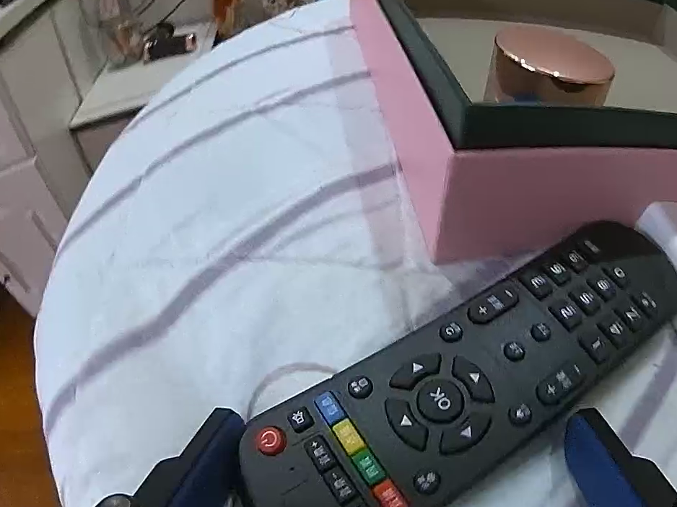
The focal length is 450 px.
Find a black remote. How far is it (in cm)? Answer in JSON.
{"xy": [458, 395], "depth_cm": 10.7}
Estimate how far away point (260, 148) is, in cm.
17.3
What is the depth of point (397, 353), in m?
0.113
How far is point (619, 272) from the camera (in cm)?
13.4
